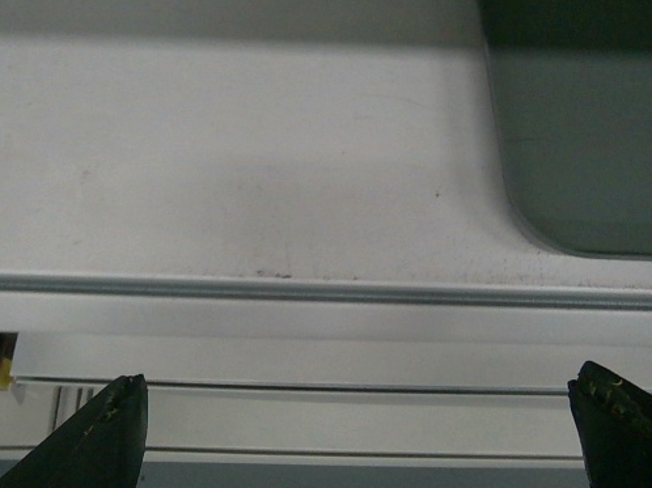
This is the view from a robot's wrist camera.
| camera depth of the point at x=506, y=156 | 25 cm |
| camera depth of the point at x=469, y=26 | 29 cm |
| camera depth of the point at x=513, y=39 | 28 cm |
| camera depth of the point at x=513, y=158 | 25 cm |
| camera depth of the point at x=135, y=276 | 22 cm |
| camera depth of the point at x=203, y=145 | 25 cm |
